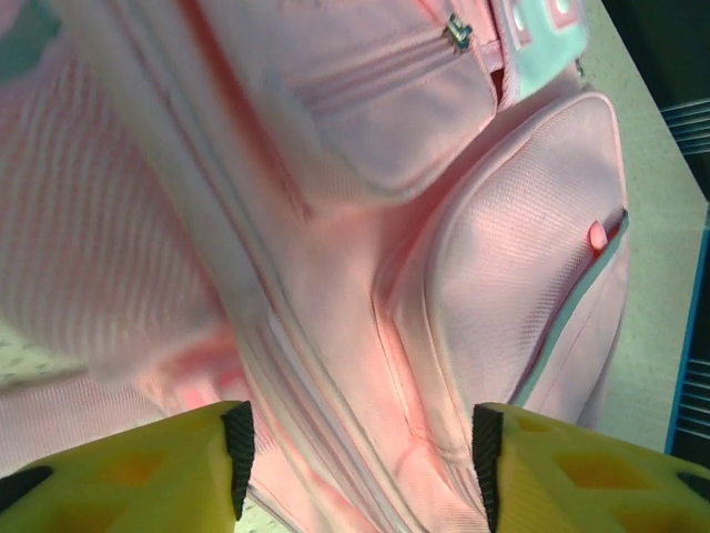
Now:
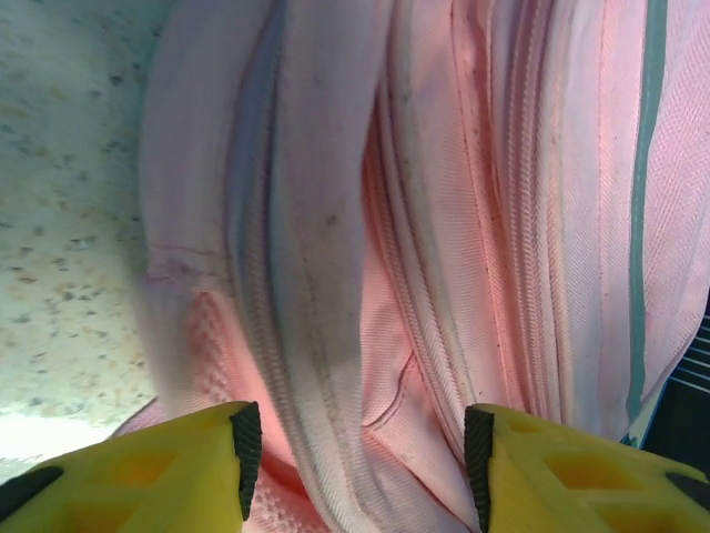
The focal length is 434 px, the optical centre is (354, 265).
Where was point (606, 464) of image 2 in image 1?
on the gripper
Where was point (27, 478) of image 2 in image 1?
on the gripper
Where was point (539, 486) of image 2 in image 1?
on the gripper
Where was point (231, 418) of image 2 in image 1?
on the gripper
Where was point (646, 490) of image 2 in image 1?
on the gripper
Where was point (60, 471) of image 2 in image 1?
on the gripper
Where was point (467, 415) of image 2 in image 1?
on the gripper
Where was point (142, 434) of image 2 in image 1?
on the gripper
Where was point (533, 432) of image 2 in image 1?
on the gripper
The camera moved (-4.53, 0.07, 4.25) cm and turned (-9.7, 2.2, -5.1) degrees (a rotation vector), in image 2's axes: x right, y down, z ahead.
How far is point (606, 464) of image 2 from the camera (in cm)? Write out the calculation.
Match in image 1: it moves with the camera, so can't triangulate
Estimated depth ≈ 6.6 cm
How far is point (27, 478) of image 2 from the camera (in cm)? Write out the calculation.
Match in image 1: it moves with the camera, so can't triangulate
Estimated depth ≈ 6.1 cm
